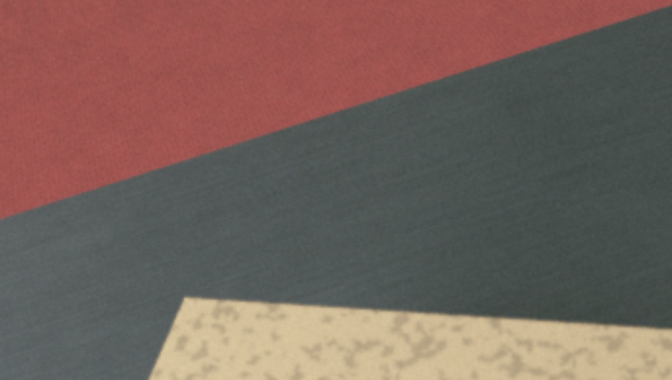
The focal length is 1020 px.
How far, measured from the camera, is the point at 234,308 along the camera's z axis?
0.17 metres

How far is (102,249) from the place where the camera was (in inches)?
10.42

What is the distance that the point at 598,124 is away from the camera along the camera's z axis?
269 millimetres

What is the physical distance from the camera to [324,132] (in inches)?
11.26

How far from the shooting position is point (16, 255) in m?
0.27

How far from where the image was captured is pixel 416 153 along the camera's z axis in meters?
0.27

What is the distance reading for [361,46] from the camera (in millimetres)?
1835
